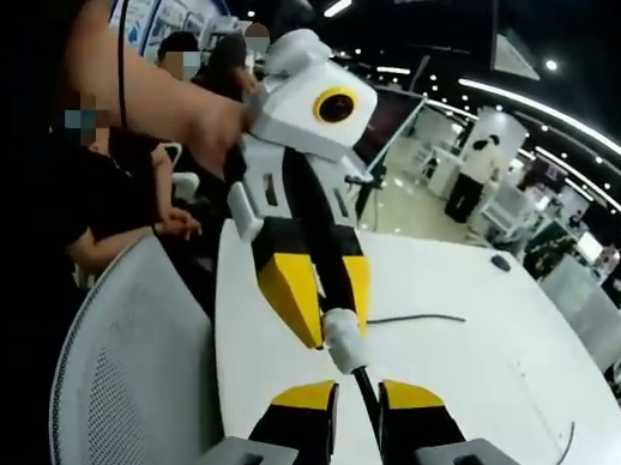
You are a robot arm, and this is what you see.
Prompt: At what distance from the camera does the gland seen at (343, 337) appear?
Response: 11.9cm

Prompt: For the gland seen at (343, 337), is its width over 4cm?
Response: no

